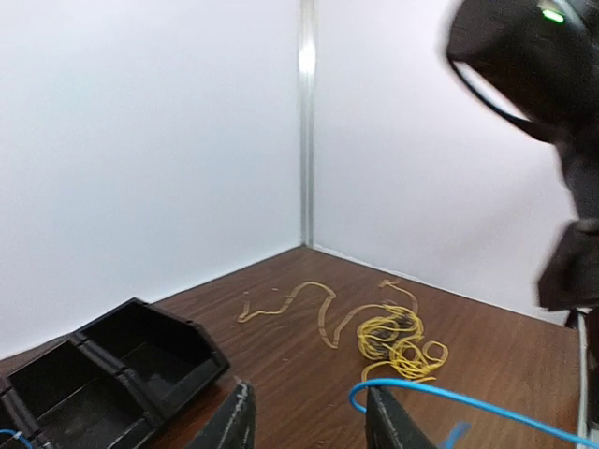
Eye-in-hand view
how about the black three-part bin at (107,387), up or down from the gripper's centerline in the gripper cam?
Should be down.

Right or left: which way to slide the gripper toward the black plastic divided bin at (171,354)?
Looks like left.

Tell me the sideways distance I'd have to cover to line up with the black three-part bin at (107,387).
That's 0.245 m left.

Estimate how much forward motion is left before the fingertips come level with the black plastic divided bin at (171,354).
0.237 m forward.

